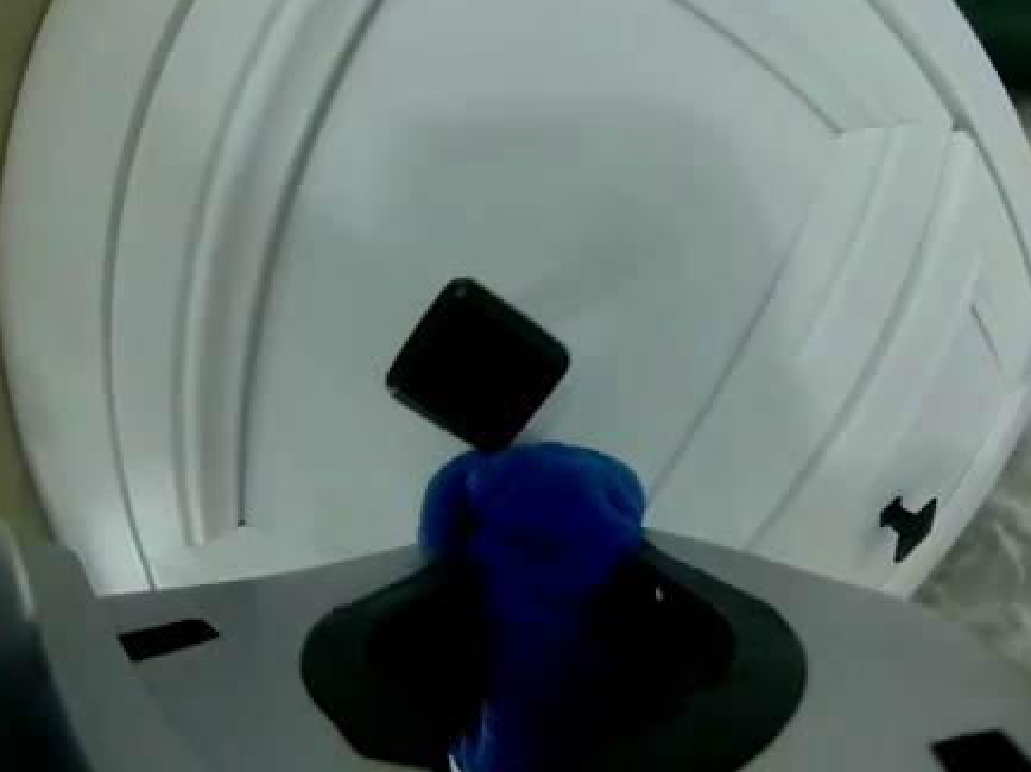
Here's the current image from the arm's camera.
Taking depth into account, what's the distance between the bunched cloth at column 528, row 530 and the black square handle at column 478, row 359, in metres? 0.05 m
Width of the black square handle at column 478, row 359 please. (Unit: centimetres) 3 cm
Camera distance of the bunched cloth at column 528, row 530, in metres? 0.08 m
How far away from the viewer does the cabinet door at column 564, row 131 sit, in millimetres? 74 mm
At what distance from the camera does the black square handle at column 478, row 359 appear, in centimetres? 7 cm
